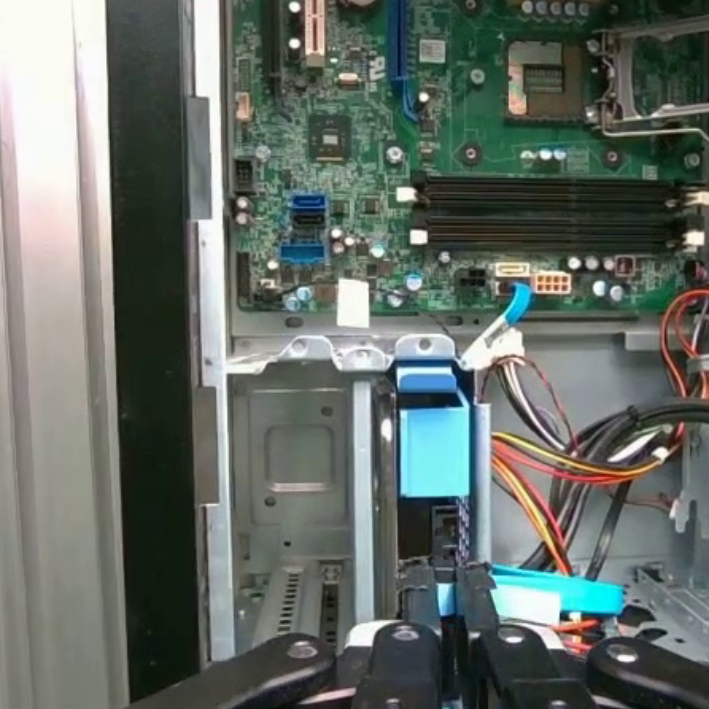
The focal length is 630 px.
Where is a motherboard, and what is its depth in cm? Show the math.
Position in the image: (428, 158)
Opposite edges: (234, 144), (701, 144)
Apparent size = 701 - 234 = 467 px
Actual size ≈ 24.8 cm
Depth = focal length * actual size / apparent size = 630 * 24.8 / 467 = 33.5 cm
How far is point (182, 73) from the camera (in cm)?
16.0
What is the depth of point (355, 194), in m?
0.323
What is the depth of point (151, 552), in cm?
16.6
